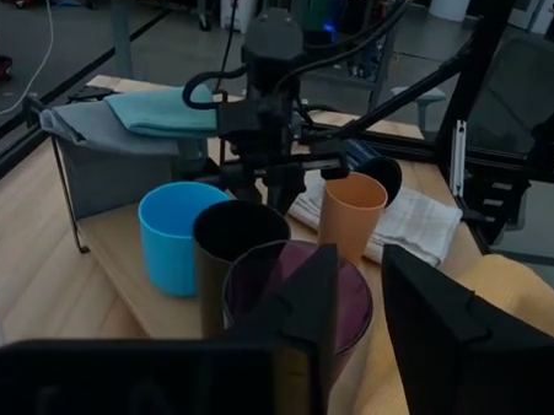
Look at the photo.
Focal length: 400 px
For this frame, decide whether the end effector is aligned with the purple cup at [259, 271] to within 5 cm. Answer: No
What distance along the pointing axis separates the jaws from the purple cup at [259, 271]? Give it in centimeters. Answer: 14.2 cm
